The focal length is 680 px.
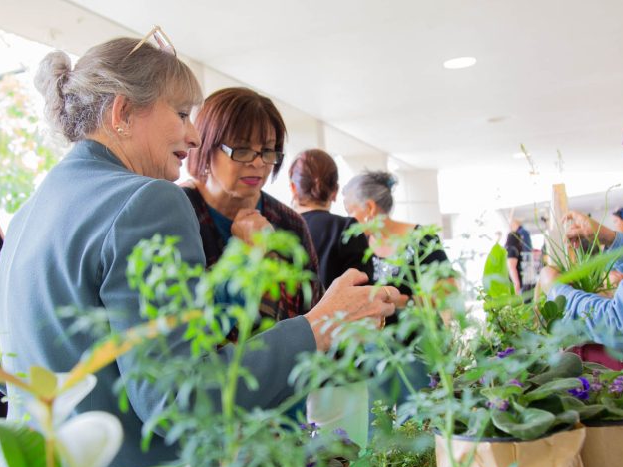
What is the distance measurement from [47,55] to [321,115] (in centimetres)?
617

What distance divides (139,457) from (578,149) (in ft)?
35.4

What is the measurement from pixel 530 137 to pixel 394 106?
3.00m

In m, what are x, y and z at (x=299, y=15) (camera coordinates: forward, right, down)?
(4.31, -0.08, -1.37)

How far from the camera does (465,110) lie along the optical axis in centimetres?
755

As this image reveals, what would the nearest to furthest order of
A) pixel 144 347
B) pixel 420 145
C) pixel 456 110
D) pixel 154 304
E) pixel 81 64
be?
pixel 144 347 < pixel 154 304 < pixel 81 64 < pixel 456 110 < pixel 420 145

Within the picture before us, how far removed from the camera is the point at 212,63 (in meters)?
5.26

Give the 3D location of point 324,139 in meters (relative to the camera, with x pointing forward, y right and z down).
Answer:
(7.73, 0.14, -1.06)

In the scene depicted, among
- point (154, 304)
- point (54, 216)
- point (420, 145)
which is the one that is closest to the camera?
point (154, 304)

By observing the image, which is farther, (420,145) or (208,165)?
(420,145)

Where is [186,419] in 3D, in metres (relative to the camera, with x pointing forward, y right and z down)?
(0.45, -0.08, 0.13)

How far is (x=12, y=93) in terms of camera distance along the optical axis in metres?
3.97

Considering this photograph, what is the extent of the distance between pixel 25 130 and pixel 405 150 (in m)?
6.72

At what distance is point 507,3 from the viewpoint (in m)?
4.39

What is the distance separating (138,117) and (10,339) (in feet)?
1.51

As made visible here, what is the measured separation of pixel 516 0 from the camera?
14.3ft

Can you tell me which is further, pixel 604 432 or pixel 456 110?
pixel 456 110

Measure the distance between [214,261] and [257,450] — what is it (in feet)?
4.47

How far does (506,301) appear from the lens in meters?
0.68

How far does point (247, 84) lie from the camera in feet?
19.5

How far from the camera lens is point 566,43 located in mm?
5364

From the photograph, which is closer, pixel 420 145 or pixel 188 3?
pixel 188 3

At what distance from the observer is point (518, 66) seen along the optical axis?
591 centimetres
